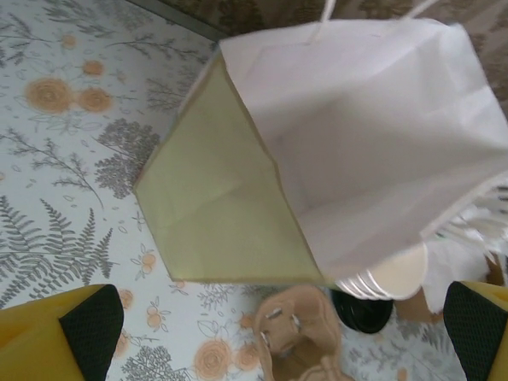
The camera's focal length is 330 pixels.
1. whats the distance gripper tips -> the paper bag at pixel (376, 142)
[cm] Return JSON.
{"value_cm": 28.3}
